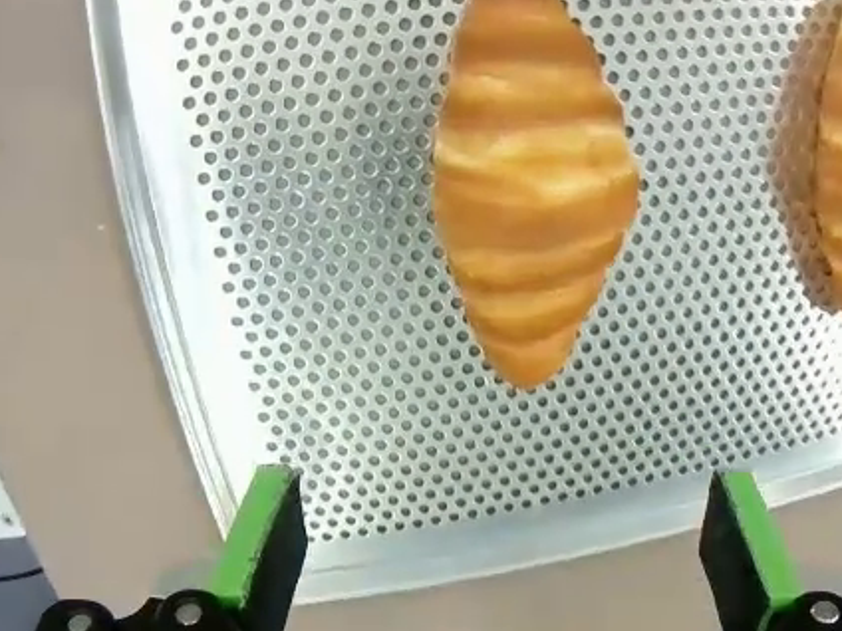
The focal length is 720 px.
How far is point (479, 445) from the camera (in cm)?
29.5
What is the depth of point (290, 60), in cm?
23.8
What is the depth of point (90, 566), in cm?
29.0
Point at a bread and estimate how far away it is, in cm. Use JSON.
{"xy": [535, 181], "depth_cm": 21.7}
